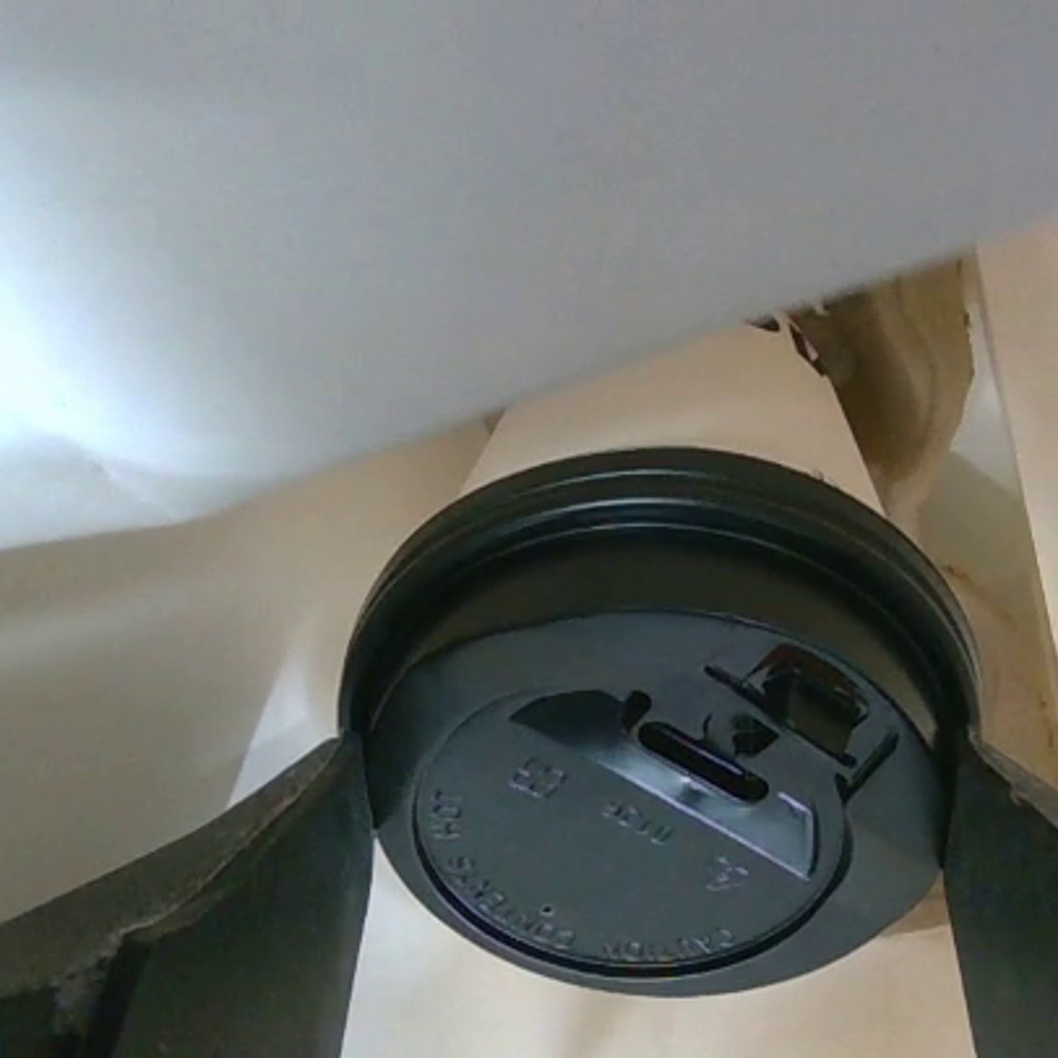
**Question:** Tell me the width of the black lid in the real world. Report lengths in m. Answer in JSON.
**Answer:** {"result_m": 0.07}

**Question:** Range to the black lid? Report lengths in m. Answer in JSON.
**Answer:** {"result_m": 0.13}

